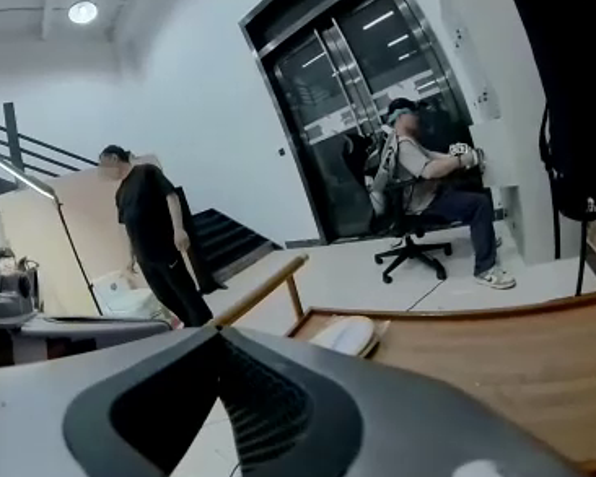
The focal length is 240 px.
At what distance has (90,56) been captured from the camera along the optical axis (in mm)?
2929

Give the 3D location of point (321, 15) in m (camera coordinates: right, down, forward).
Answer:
(0.430, -2.434, 2.182)

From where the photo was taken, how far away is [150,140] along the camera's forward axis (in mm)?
3978

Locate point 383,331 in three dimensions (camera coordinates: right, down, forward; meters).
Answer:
(0.164, 0.173, 0.469)

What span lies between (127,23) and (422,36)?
545.1cm

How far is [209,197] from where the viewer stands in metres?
3.91

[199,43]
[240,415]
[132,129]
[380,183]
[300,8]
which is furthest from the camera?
[132,129]

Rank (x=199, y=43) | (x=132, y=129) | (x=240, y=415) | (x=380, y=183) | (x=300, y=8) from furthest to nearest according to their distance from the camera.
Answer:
(x=132, y=129), (x=199, y=43), (x=300, y=8), (x=380, y=183), (x=240, y=415)

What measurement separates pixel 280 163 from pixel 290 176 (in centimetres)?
21.7

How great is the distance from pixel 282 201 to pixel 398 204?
6.032ft

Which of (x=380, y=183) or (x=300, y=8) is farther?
(x=300, y=8)

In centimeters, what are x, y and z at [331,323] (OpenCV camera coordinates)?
(7.5, 18.1, 53.9)

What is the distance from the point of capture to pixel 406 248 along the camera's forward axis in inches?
82.36

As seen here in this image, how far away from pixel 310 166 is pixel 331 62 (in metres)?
1.29

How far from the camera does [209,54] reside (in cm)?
286.9

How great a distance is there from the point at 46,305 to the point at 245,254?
2.44 meters

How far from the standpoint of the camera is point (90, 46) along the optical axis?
114.63 inches

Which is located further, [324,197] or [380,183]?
[324,197]

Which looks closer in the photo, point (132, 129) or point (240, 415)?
point (240, 415)

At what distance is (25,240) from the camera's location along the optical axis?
1402 mm

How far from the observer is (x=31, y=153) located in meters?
1.87

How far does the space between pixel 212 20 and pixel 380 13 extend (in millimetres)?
2315

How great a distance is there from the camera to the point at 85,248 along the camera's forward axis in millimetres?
1841
